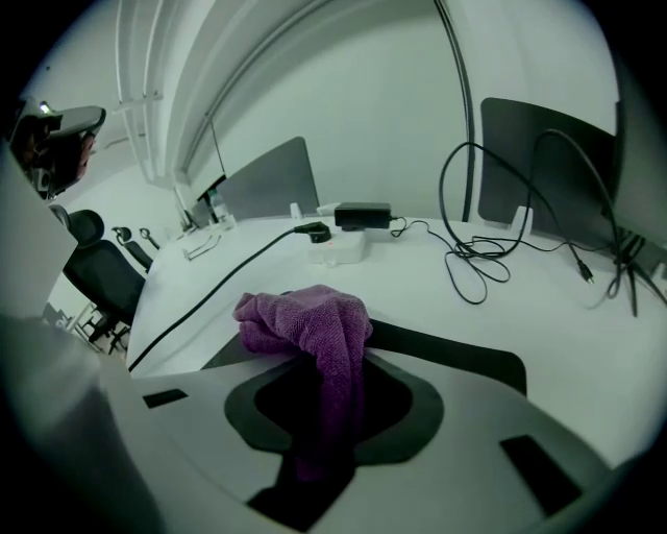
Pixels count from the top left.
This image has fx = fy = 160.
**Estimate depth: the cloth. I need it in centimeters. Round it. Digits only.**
10

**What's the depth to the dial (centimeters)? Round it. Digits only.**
Not in view.

